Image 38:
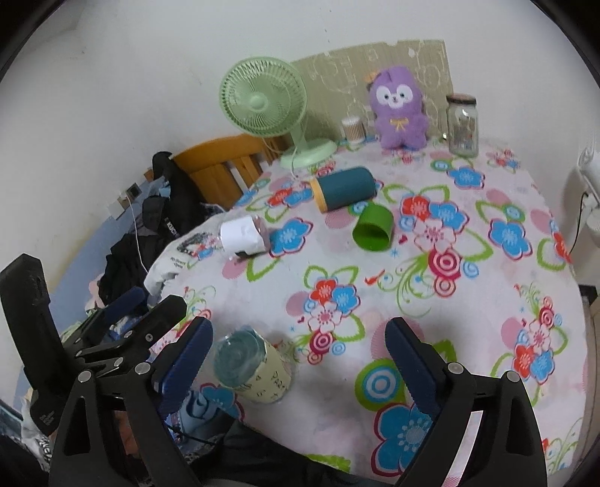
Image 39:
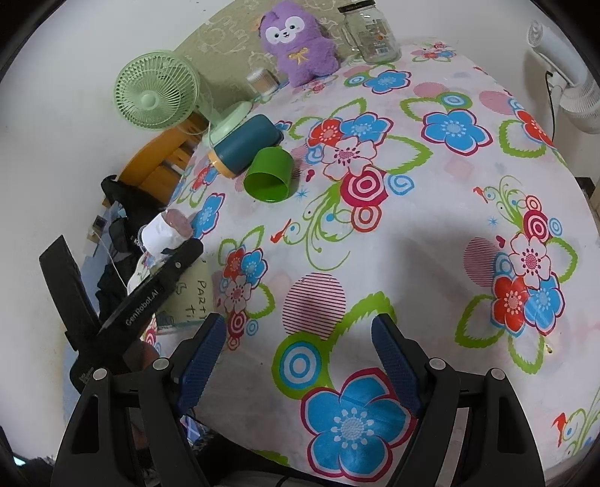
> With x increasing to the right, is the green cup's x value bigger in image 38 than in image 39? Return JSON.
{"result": "yes"}
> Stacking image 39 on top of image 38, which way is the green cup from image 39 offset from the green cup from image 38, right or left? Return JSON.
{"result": "left"}
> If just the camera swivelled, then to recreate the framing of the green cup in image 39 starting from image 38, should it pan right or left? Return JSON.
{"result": "right"}
